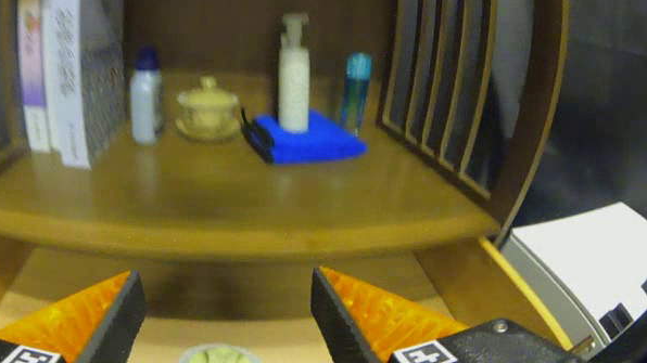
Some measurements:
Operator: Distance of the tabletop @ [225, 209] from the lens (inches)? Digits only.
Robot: 12.3
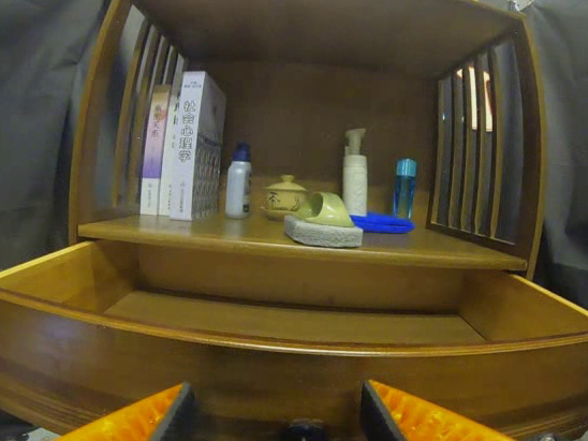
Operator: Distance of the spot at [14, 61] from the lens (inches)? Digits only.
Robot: 26.1
